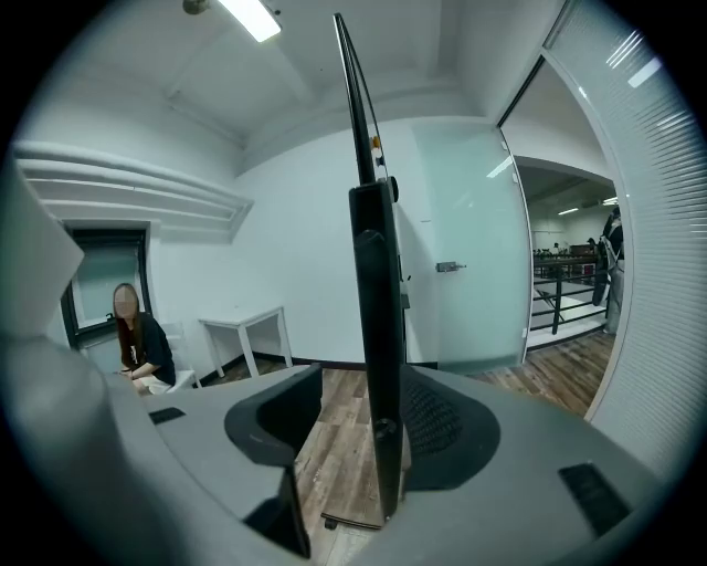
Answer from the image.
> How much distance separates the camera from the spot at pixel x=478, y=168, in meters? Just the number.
1.096
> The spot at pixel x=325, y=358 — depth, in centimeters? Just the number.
177.3
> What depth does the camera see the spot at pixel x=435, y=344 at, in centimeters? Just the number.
141.7
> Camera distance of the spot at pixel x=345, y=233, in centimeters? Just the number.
151.7
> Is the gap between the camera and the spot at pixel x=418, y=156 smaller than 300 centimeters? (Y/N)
Y
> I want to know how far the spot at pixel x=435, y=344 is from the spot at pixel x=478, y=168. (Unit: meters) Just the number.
1.647
